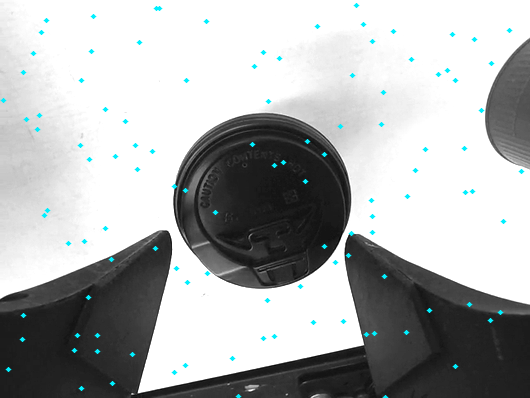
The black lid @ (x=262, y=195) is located 2 cm from the end effector's fingertips.
